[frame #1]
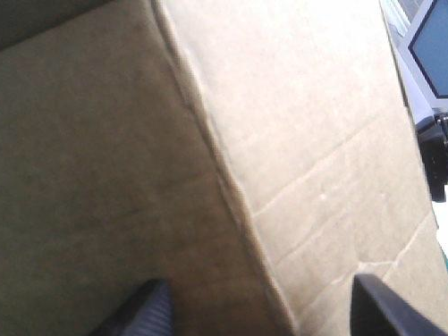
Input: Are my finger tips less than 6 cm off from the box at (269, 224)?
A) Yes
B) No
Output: A
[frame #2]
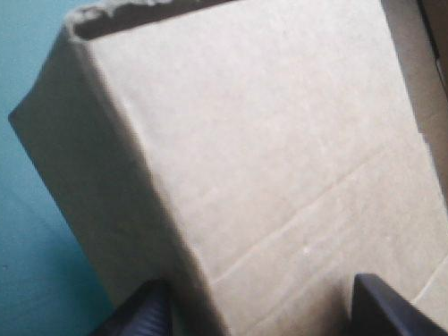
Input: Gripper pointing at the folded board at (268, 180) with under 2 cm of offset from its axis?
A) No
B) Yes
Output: A
